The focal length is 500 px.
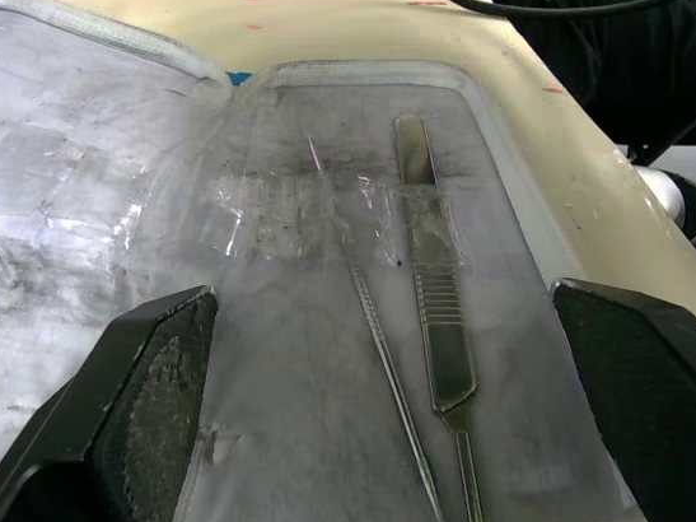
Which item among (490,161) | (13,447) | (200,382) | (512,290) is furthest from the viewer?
(490,161)

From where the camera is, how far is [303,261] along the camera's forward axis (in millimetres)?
111

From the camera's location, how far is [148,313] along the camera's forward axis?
0.253 feet

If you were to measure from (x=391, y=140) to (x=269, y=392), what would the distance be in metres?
0.085

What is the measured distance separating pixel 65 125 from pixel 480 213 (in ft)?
0.367

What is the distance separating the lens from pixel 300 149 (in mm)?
139

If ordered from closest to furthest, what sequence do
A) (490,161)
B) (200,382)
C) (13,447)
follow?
1. (13,447)
2. (200,382)
3. (490,161)

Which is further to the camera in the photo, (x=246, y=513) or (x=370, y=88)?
(x=370, y=88)

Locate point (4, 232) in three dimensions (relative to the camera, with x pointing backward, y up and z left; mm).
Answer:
(-101, 6, 71)

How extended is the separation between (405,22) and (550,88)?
0.079 metres

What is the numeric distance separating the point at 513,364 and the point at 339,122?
88 millimetres

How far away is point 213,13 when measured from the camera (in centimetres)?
22.3

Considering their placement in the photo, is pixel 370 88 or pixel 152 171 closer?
pixel 152 171

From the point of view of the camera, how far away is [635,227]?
14.0 centimetres

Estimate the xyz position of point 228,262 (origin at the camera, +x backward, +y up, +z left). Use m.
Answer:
(-0.109, 0.000, 0.026)

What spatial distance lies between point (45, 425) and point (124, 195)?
0.070m

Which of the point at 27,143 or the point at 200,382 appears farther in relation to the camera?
the point at 27,143

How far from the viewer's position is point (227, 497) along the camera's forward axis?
7.7 cm

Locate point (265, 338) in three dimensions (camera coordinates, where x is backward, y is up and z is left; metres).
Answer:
(-0.097, -0.015, 0.016)

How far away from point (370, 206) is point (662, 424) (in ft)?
0.249

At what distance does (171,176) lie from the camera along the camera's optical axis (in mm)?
124

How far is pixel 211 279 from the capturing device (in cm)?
10.5

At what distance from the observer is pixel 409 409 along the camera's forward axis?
0.293 ft
